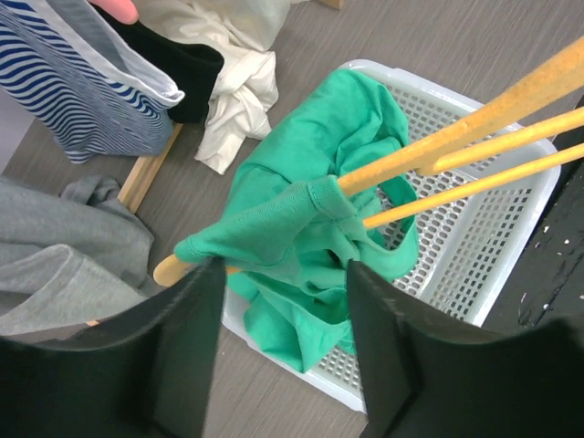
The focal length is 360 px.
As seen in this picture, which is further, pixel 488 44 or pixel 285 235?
pixel 488 44

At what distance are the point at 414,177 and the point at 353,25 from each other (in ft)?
0.788

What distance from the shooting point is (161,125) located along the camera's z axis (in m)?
0.347

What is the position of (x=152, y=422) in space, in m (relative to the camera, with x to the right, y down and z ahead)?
(-0.029, 0.042, 0.073)

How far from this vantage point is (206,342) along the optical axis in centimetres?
11.4

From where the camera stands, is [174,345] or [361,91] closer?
[174,345]

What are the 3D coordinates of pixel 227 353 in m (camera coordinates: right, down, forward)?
(-0.094, 0.191, 0.515)

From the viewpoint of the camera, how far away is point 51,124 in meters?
0.408

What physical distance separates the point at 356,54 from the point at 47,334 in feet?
2.091

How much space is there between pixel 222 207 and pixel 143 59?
30.3cm

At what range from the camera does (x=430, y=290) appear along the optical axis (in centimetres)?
46.0

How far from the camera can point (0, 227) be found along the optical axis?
32.7 cm

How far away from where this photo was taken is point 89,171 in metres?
0.572

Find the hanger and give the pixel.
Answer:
[474, 119]

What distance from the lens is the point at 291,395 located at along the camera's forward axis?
0.497 metres

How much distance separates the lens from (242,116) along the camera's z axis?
1.590 feet

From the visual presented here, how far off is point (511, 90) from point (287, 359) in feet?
1.135

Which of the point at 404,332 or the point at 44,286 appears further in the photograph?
the point at 44,286
